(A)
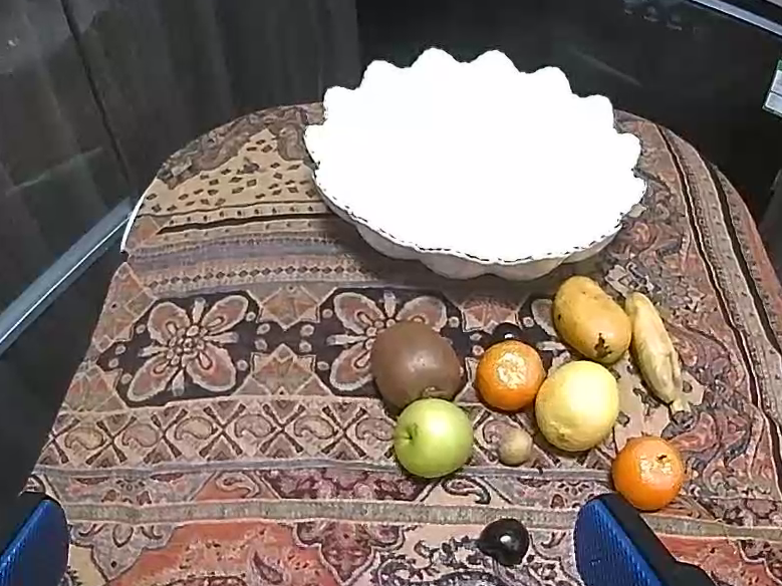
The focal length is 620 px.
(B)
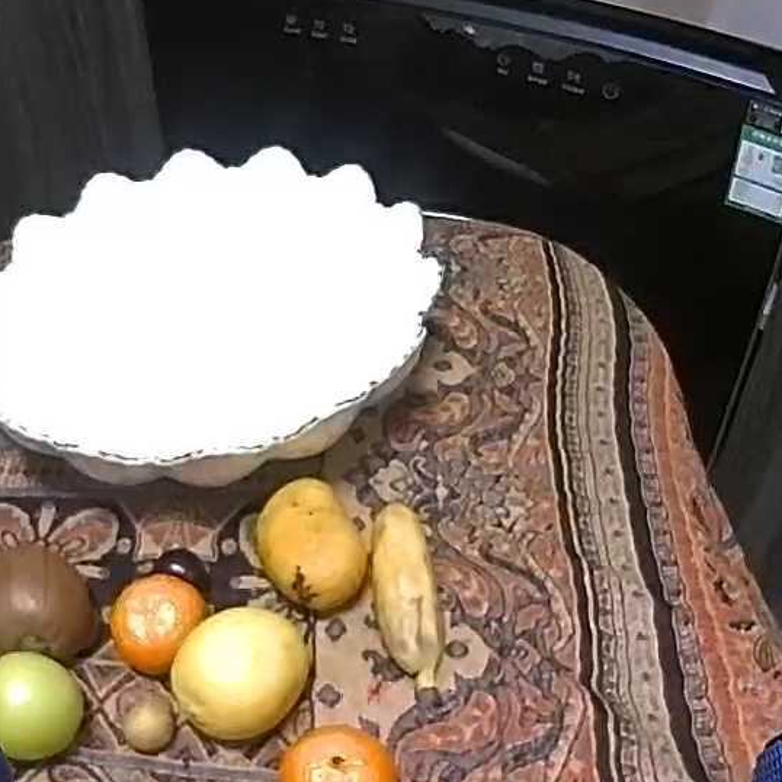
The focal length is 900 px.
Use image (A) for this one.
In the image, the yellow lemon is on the right.
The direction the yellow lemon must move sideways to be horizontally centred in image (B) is right.
